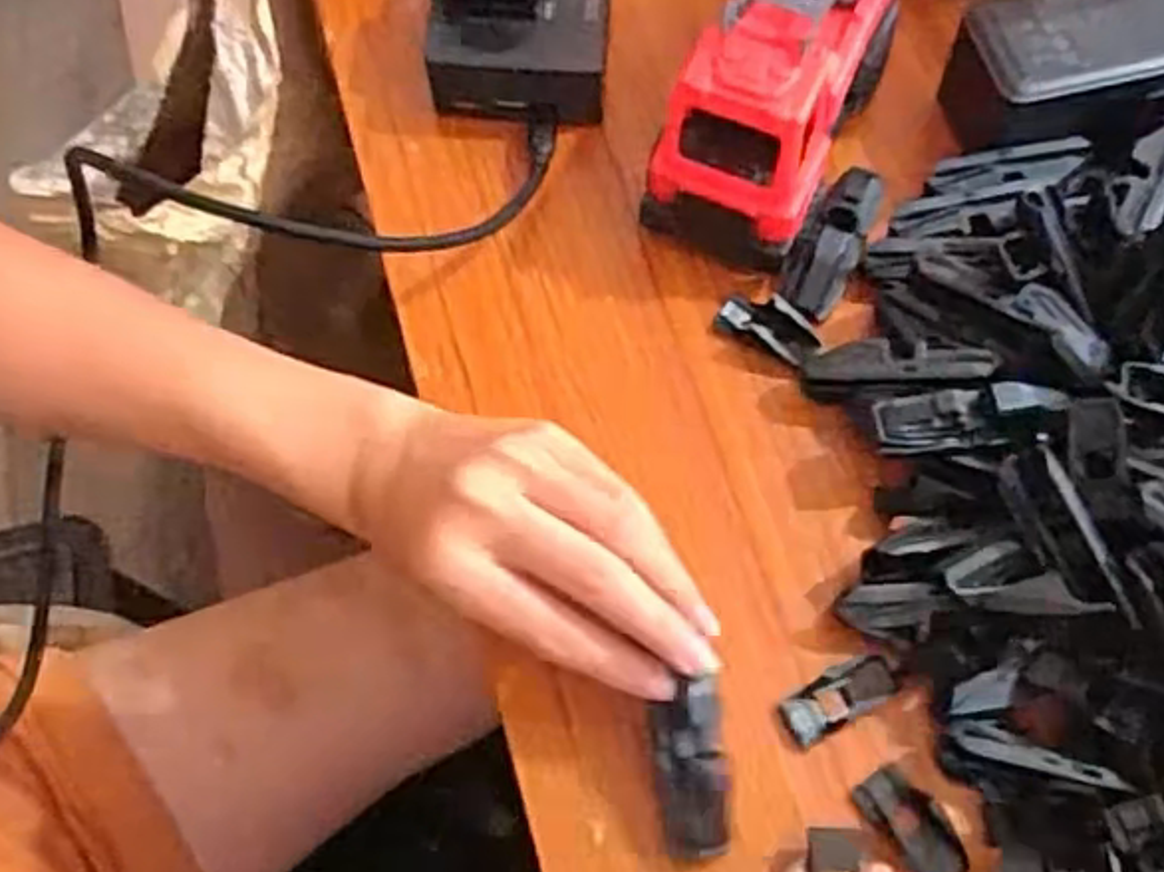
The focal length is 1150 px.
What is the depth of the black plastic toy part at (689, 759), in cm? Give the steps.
Endpoints: (683, 679), (705, 863)
Actual size ≈ 5.9 cm
Apparent size = sqrt((705 - 683)^2 + (863 - 679)^2) = 185 px
Distance from the camera = focal length * actual size / apparent size = 1150 * 5.9 / 185 = 36.7 cm
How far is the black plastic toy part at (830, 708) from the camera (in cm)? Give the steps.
Endpoints: (781, 732), (895, 663)
Actual size ≈ 4.4 cm
Apparent size = sqrt((895 - 781)^2 + (732 - 663)^2) = 133 px
Distance from the camera = focal length * actual size / apparent size = 1150 * 4.4 / 133 = 38.0 cm
